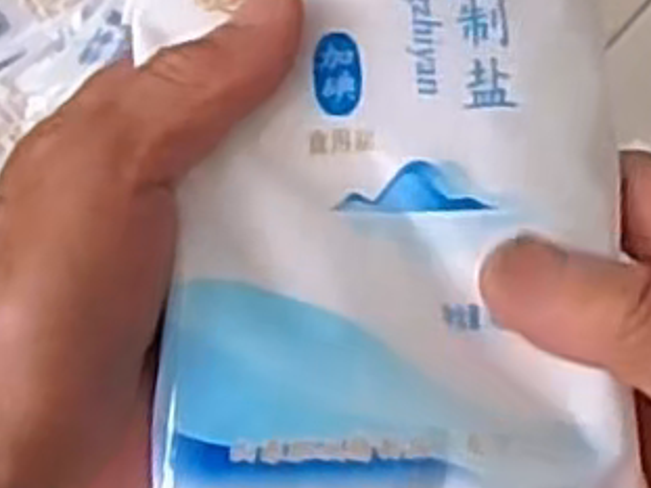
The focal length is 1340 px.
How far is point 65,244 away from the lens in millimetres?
269

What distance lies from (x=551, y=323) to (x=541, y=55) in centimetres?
6.7

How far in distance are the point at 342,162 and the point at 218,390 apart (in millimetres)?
60

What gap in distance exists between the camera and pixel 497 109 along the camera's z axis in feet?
1.01

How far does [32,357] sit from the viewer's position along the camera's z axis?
0.874 ft

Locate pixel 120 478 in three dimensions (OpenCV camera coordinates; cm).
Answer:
(-4.4, 5.0, 28.4)

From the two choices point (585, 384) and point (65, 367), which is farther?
point (585, 384)

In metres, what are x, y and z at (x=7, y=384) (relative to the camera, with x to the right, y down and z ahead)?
(-0.064, 0.028, 0.265)

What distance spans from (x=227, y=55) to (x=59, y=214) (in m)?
0.05

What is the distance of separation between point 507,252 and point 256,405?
64mm

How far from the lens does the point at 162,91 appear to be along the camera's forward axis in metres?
0.28

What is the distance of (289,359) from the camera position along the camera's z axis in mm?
289

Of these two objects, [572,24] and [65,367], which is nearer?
[65,367]

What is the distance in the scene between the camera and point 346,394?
289mm

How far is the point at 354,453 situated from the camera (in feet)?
0.95

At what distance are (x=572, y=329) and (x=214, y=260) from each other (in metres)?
0.08

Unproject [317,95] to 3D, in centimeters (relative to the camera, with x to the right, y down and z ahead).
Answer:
(-0.2, -3.4, 30.5)

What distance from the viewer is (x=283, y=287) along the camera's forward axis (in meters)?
0.29

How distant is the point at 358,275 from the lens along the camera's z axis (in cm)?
29.7

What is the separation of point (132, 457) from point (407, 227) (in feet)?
0.26

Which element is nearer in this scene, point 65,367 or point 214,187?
point 65,367
